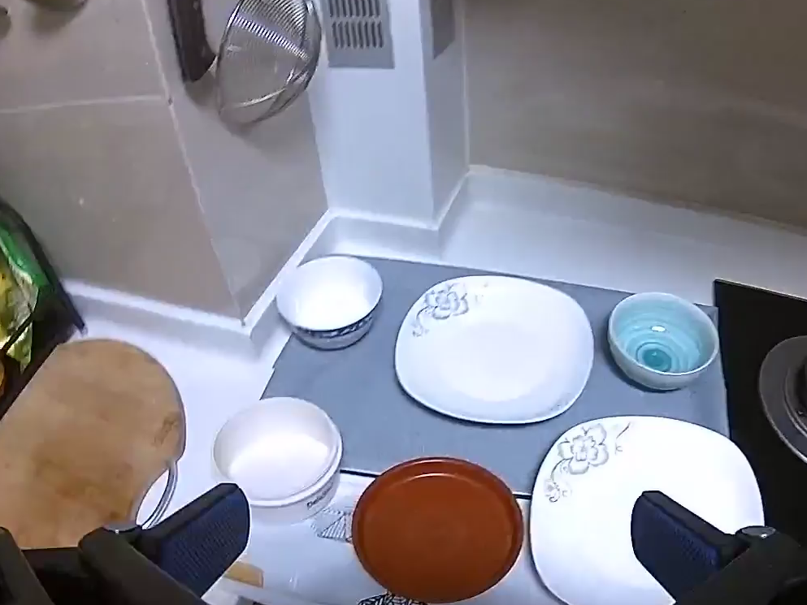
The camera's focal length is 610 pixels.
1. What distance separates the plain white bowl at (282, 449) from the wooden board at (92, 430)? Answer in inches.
9.9
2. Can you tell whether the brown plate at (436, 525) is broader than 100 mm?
yes
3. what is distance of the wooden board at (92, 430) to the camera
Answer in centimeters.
62.5
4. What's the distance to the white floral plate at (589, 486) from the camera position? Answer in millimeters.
541
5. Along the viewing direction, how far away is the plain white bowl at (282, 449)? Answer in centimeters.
58.2
